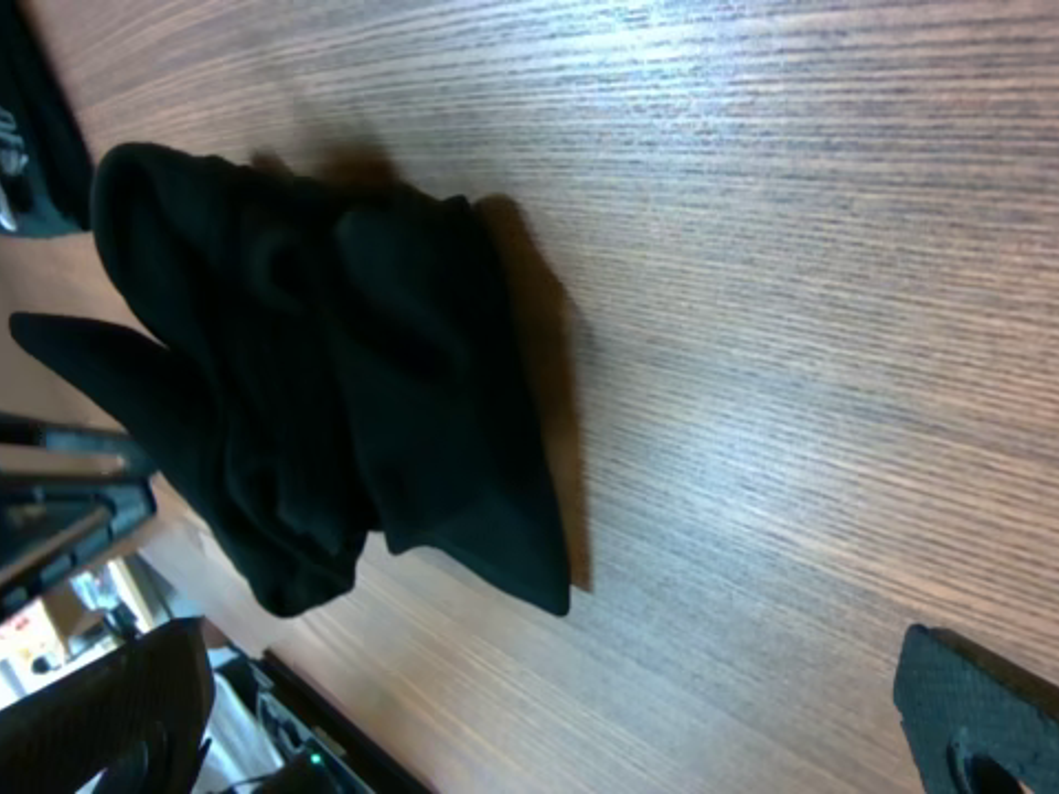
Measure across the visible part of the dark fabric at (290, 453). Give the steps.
Actual span ≈ 18.0 cm
Endpoints: (290, 179), (290, 614)
Span in pixels = 614 − 179 = 435 px
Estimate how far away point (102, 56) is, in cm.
36.9
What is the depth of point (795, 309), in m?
0.17
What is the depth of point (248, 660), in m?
0.69
